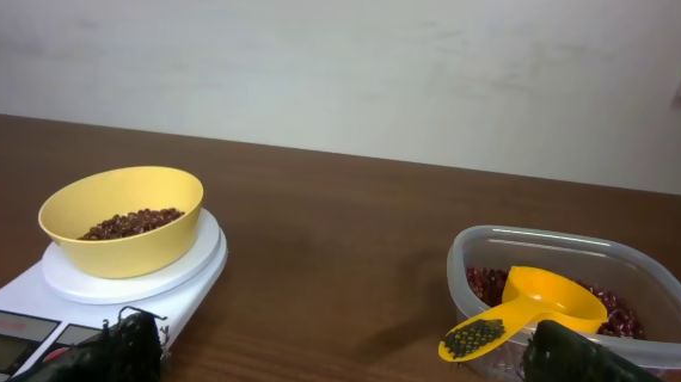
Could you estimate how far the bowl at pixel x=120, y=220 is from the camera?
About 0.356 m
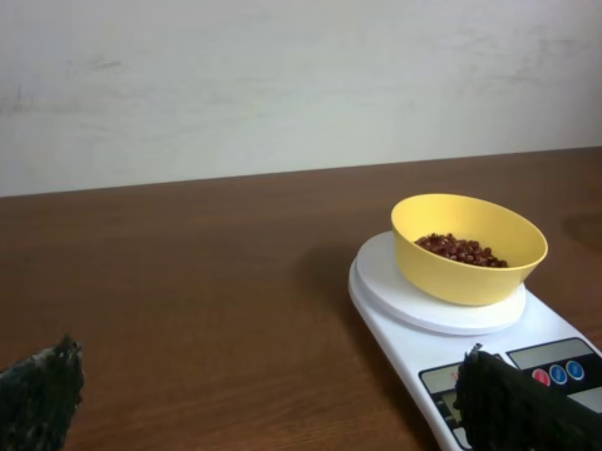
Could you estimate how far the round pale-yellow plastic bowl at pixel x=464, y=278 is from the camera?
About 0.301 m
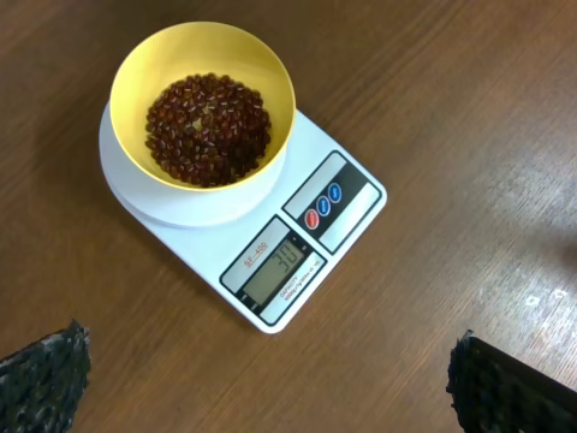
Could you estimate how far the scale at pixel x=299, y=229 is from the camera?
About 0.310 m
